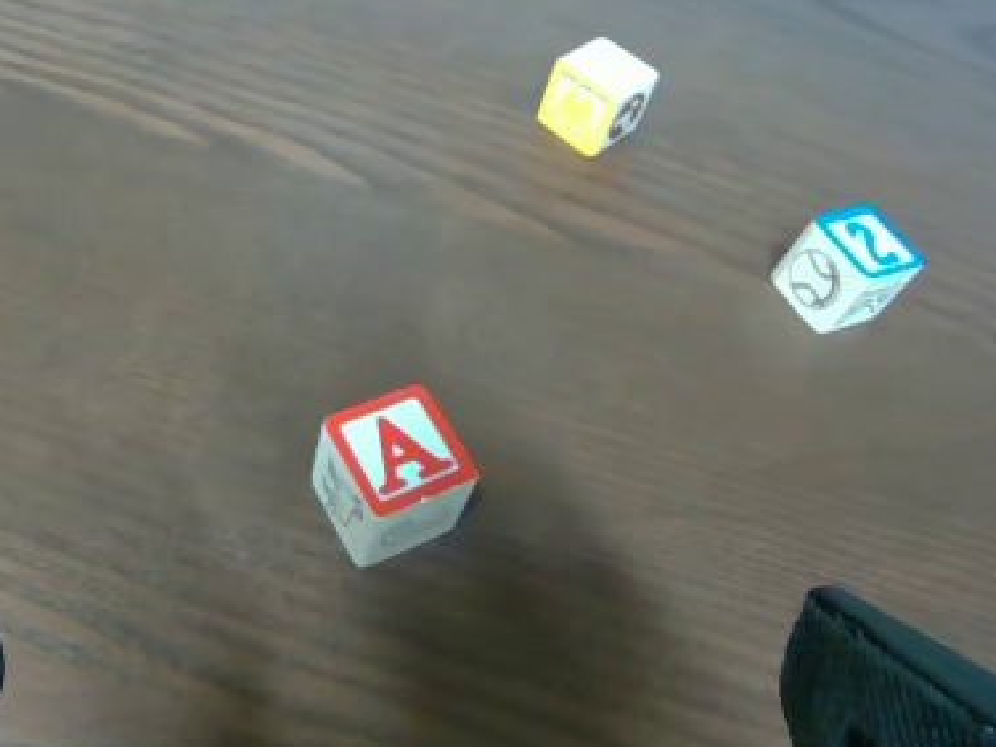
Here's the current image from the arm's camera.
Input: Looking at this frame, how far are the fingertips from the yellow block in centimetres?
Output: 27.8 centimeters.
